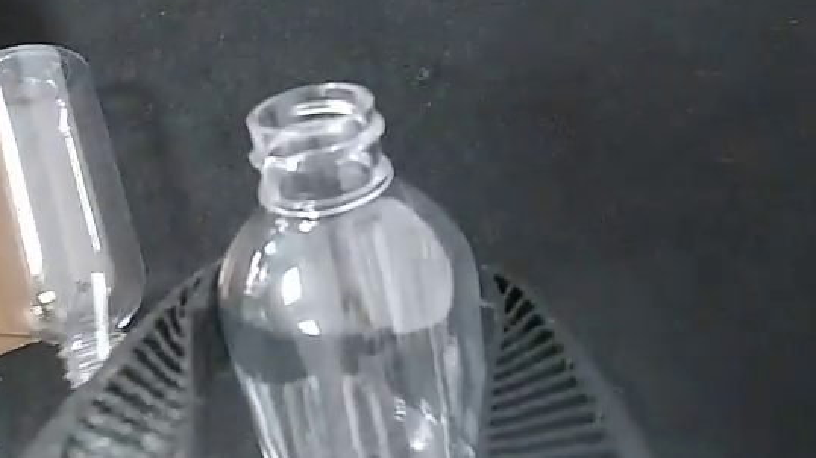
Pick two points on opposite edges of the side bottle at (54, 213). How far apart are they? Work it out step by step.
Physical size ≈ 3.6 cm
Endpoints: (16, 222), (125, 199)
Apparent size = √((125 − 16)² + (222 − 199)²) = 111 px
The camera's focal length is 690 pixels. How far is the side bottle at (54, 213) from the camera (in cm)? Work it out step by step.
Depth = focal length × physical size / apparent size = 690 × 3.6 / 111 = 22.4 cm
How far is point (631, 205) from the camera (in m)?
0.22
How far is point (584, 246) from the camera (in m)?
0.22
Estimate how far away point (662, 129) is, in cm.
22.0
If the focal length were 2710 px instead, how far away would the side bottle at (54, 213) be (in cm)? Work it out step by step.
Depth = focal length × physical size / apparent size = 2710 × 3.6 / 111 = 87.9 cm
